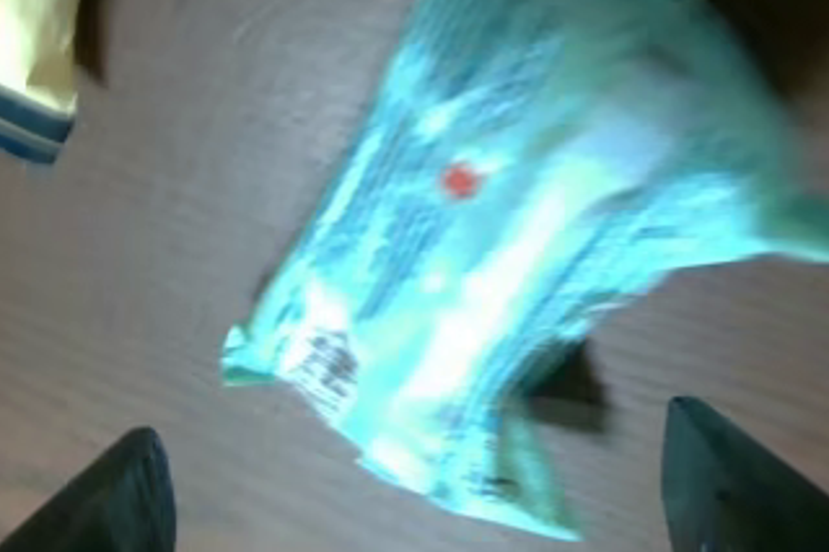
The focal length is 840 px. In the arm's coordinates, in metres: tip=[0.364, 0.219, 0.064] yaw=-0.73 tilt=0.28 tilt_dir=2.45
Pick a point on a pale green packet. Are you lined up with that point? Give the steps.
Pale green packet: pixel (568, 167)
Going straight down, the gripper lands at: (469, 279)
Offset right in the image ≈ 0.014 m
Offset up in the image ≈ 0.022 m
Image right, in the arm's axes = (cos(yaw), sin(yaw)) = (cos(-0.73), sin(-0.73)) = (0.745, -0.667)
Image up, in the arm's axes = (-sin(yaw), cos(yaw)) = (0.667, 0.745)
Move = offset right * image right + offset up * image up = 0.014 * (0.745, -0.667) + 0.022 * (0.667, 0.745) = (0.025, 0.007) m
Goal = tip + move = (0.364, 0.219) + (0.025, 0.007) = (0.389, 0.226) m
Distance to move = sqrt(0.025^2 + 0.007^2) = 0.026 m
Lined up (within 0.02 m)? 0.026 >= 0.02, so no
